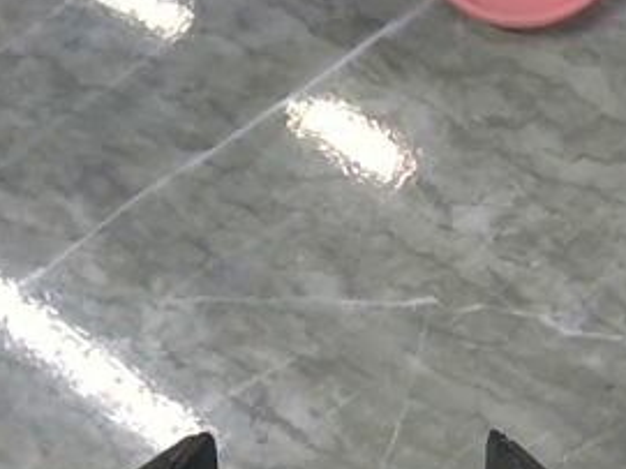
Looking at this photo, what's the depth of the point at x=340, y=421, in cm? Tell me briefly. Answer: The camera is separated from the point at x=340, y=421 by 29.6 cm.
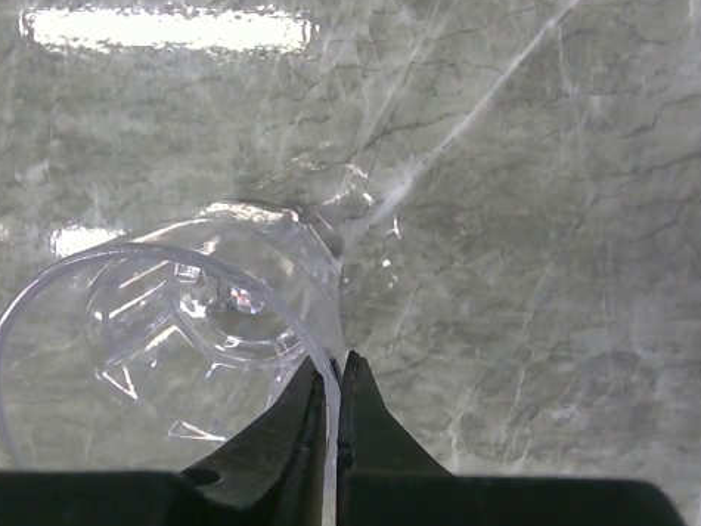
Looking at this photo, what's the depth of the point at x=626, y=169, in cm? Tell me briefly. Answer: The camera is separated from the point at x=626, y=169 by 17.9 cm.
